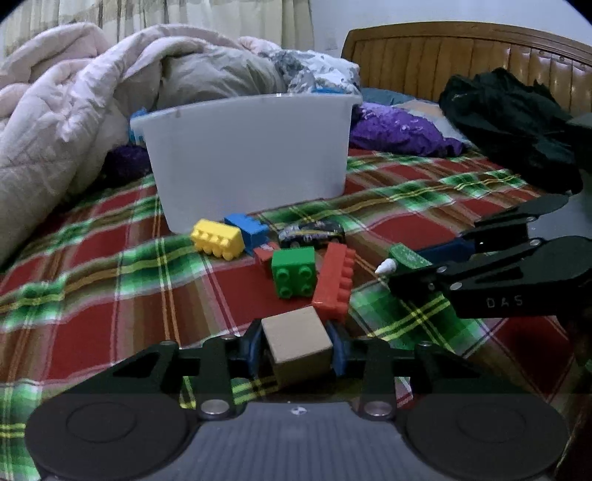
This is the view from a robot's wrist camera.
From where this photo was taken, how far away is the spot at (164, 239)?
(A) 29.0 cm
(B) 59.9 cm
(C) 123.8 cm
A
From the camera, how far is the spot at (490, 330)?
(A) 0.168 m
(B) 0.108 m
A
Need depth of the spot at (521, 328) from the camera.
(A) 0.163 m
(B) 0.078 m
A
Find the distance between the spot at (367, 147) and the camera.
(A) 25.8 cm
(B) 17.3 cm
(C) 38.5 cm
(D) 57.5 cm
D
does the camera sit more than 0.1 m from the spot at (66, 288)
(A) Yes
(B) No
A
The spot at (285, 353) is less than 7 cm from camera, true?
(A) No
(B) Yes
A
